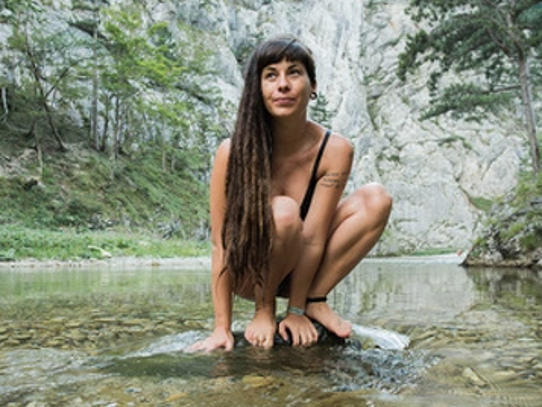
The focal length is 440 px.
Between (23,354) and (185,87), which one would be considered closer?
(23,354)

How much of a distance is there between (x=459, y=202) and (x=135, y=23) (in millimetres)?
31589

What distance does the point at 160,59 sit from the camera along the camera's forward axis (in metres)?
22.0

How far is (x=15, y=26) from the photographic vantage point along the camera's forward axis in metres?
17.0

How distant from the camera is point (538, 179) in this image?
10.2 meters

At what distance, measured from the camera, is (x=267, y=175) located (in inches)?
70.5

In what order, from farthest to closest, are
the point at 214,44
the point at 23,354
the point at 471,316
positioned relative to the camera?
the point at 214,44 → the point at 471,316 → the point at 23,354

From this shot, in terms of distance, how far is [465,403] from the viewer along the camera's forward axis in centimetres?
93

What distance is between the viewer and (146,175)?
903 inches

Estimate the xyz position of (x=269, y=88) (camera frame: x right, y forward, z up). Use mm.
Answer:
(-8, 1831, 458)

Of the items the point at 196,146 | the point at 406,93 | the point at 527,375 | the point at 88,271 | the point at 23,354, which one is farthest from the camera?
the point at 406,93

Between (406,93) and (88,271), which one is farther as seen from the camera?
(406,93)

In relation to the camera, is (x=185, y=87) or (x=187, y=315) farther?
(x=185, y=87)

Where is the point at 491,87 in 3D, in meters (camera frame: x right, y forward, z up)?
(7.17, 14.93, 3.74)

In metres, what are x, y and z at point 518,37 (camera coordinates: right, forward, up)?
(7.13, 13.32, 4.75)

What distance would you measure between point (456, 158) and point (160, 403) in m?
44.3

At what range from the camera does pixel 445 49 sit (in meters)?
14.6

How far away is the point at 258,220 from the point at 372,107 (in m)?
46.8

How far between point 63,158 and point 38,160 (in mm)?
1502

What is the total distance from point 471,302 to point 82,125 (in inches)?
888

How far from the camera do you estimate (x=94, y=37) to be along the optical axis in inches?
874

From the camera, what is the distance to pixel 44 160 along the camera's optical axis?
59.7ft

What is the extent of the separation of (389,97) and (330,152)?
152 ft
